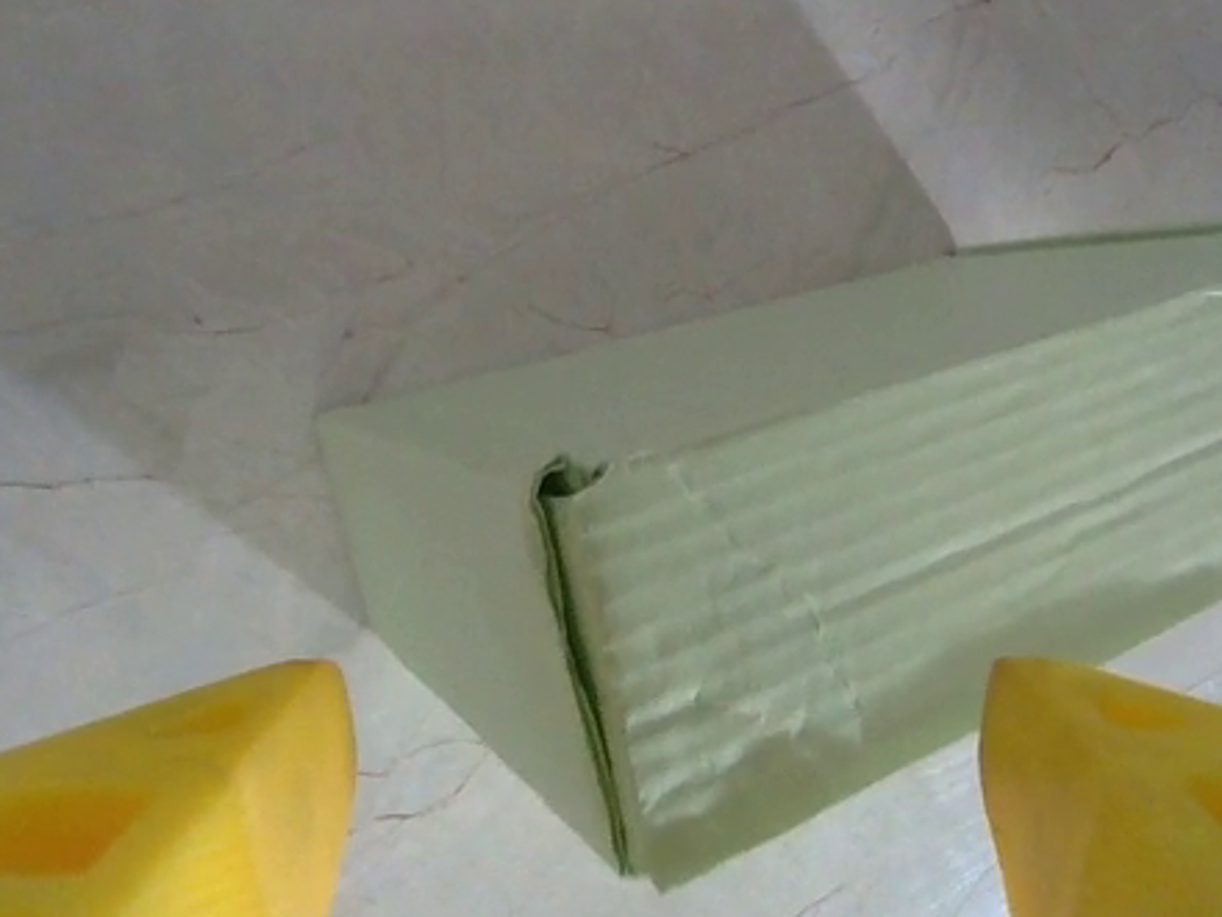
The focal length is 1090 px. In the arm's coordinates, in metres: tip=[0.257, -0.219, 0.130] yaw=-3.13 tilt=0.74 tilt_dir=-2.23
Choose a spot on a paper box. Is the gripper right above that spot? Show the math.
Paper box: at (951, 498)
Going straight down, the gripper lands at: (633, 704)
Error right in the picture: about 0.039 m
Error up in the picture: about 0.017 m
Picture right, in the arm's axes = (cos(yaw), sin(yaw)) = (cos(-3.13), sin(-3.13)) = (-1.000, -0.012)
Picture up, in the arm's axes = (-sin(yaw), cos(yaw)) = (0.012, -1.000)
Move = error right * picture right + error up * picture up = 0.039 * (-1.000, -0.012) + 0.017 * (0.012, -1.000) = (-0.039, -0.017) m
New position = tip + move = (0.257, -0.219) + (-0.039, -0.017) = (0.218, -0.236) m
Length of the move = sqrt((-0.039)^2 + (-0.017)^2) = 0.043 m
Lined up (within 0.02 m)? 0.043 >= 0.02, so no
